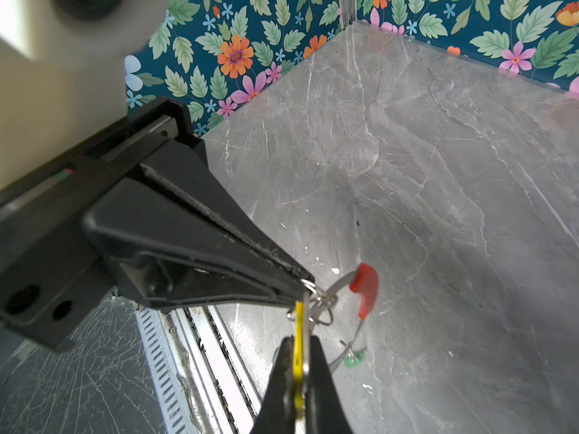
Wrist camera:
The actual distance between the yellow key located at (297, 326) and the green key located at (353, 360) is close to 29 cm.
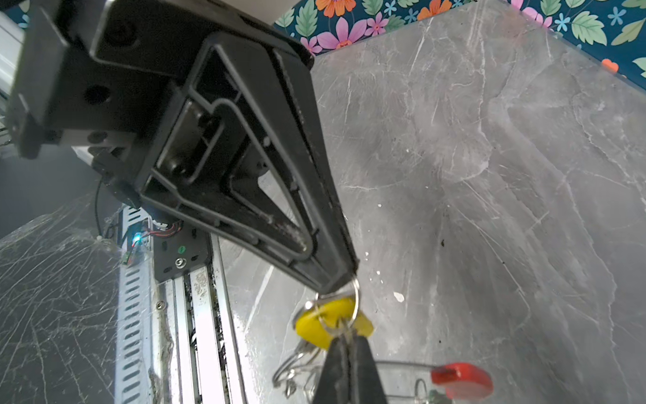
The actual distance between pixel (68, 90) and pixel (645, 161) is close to 61 cm.
